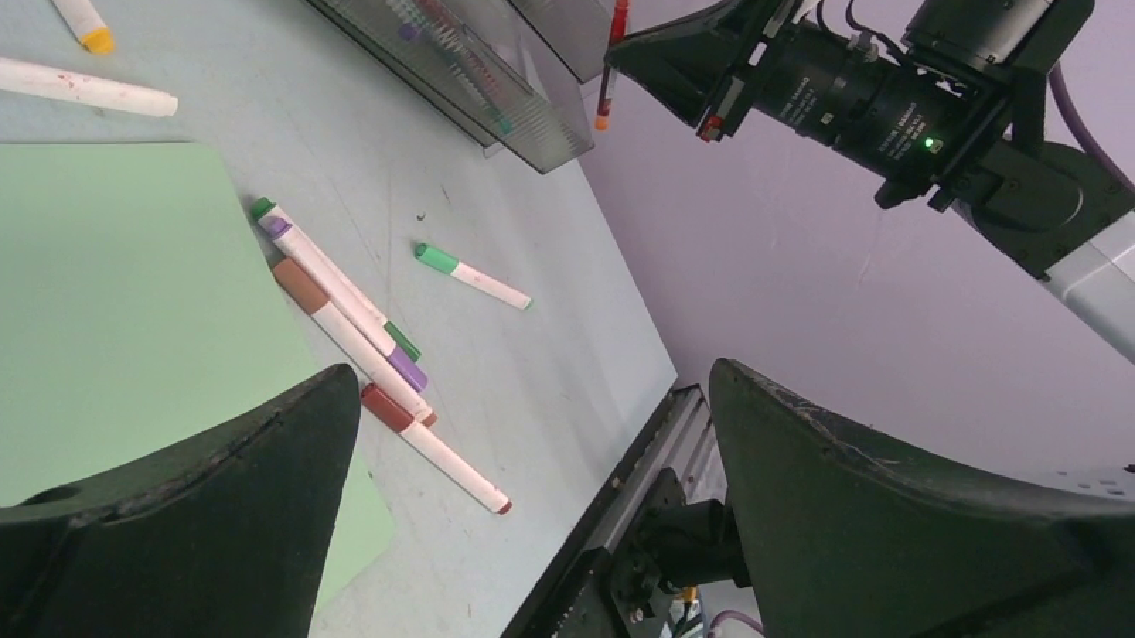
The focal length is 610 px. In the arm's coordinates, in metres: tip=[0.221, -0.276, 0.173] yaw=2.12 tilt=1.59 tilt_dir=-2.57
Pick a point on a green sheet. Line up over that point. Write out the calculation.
Green sheet: at (121, 337)
Going straight down, the gripper lands at: (173, 525)
Offset right in the image ≈ -0.047 m
Offset up in the image ≈ 0.058 m
Image right, in the arm's axes = (cos(yaw), sin(yaw)) = (cos(2.12), sin(2.12)) = (-0.522, 0.853)
Image up, in the arm's axes = (-sin(yaw), cos(yaw)) = (-0.853, -0.522)
Move = offset right × image right + offset up × image up = -0.047 × (-0.522, 0.853) + 0.058 × (-0.853, -0.522) = (-0.025, -0.070) m
New position = tip + move = (0.221, -0.276) + (-0.025, -0.070) = (0.196, -0.346) m
Length of the move = √((-0.025)² + (-0.070)²) = 0.074 m
Lined up before the move (within 0.02 m)? 0.074 ≥ 0.02, so no
